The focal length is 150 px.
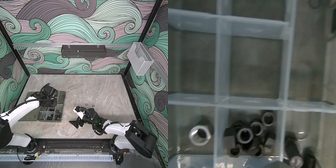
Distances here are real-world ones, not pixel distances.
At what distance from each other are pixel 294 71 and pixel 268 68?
3.3 centimetres

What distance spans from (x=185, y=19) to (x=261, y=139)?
0.486 feet

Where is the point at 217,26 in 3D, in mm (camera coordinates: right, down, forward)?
(-28, -46, 137)

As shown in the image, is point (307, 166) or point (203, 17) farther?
point (307, 166)

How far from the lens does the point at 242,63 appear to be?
19.3 centimetres

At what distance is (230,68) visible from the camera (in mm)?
194

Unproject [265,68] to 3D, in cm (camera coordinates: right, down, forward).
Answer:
(1.8, -1.8, 19.1)

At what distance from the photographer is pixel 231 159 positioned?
0.629 feet

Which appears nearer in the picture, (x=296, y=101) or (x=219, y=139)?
(x=219, y=139)

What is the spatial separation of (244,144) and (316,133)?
3.86 inches

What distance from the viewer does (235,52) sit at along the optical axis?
193 millimetres

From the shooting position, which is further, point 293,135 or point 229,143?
point 293,135

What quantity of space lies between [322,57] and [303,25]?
0.05 meters

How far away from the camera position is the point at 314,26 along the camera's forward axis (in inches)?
7.25

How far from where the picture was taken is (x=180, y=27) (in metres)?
0.18

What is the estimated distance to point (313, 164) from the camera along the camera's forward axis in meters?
0.18

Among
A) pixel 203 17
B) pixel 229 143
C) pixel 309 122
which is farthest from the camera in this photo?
pixel 309 122

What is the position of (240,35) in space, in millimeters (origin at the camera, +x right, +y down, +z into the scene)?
(-12, -55, 189)

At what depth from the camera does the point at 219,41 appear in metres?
0.14

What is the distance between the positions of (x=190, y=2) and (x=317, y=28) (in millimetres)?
158

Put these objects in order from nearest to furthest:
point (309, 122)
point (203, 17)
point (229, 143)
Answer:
1. point (203, 17)
2. point (229, 143)
3. point (309, 122)

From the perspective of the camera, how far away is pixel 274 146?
0.18 metres

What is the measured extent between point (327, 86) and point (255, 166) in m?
0.13
